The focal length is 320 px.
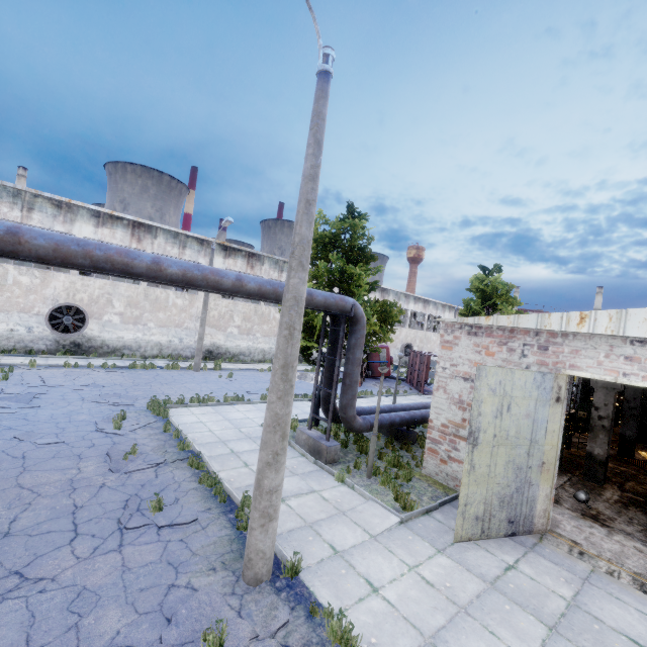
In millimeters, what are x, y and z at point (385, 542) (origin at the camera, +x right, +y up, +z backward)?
(1310, -4612, -6816)

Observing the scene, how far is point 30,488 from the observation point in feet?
23.0

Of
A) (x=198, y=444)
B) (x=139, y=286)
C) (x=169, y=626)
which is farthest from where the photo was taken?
(x=139, y=286)

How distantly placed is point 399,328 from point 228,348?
2347 cm

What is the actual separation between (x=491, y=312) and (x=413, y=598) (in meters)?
20.2

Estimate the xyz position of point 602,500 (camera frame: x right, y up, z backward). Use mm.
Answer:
(8677, -5527, -10078)

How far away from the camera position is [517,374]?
7293 mm

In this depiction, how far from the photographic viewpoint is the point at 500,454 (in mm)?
7234

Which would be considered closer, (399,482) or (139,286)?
(399,482)

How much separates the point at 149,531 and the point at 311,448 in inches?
214

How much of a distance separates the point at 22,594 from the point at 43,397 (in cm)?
1076

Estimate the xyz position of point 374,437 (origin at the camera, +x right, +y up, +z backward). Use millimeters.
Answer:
(1523, -3392, -9648)

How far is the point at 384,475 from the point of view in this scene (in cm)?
970

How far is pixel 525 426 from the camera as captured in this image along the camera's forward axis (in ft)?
24.4

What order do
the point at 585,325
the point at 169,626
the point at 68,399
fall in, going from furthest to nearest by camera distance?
the point at 68,399, the point at 585,325, the point at 169,626

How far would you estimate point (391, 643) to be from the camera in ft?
15.1

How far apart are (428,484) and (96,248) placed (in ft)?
34.3

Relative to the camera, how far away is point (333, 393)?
34.9ft

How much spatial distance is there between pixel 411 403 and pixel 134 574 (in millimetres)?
12160

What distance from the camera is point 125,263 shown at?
6.49 metres

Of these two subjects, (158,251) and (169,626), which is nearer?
(169,626)

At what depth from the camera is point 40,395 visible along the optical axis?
1303 centimetres

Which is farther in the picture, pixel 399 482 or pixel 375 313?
pixel 375 313
